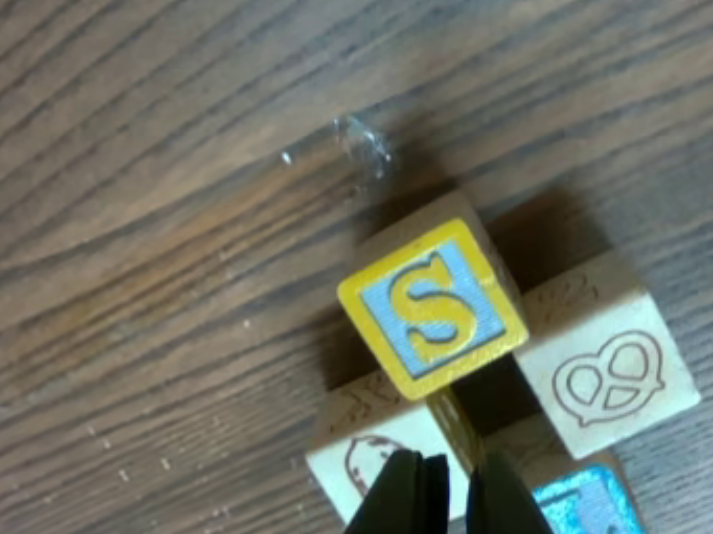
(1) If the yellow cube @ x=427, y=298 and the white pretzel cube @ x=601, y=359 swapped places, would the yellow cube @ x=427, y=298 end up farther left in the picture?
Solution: No.
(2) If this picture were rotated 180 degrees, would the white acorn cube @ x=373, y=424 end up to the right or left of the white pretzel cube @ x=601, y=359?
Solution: Right.
